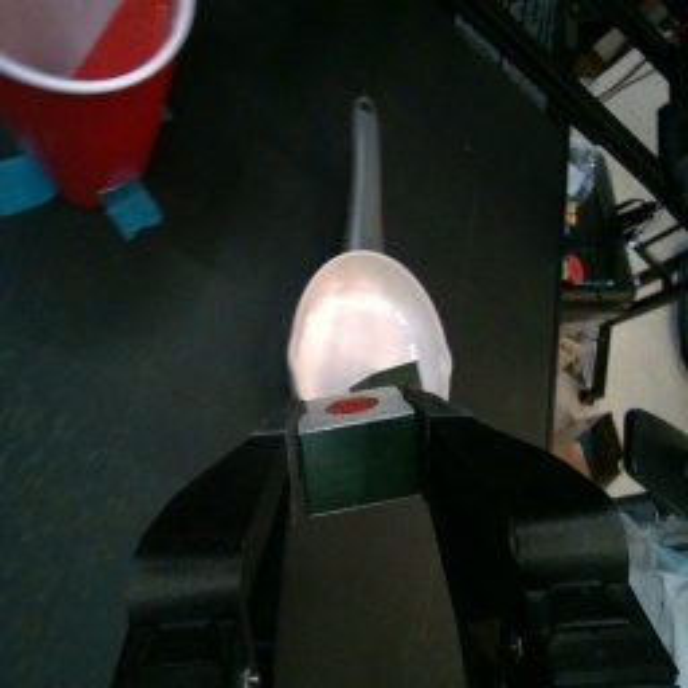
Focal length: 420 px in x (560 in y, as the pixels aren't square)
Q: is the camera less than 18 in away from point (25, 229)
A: Yes
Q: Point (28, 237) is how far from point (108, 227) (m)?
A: Best guess: 0.041 m.
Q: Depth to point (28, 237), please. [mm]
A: 238 mm, roughly.
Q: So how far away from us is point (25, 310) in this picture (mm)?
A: Roughly 232 mm.
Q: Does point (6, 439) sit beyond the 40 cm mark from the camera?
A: No
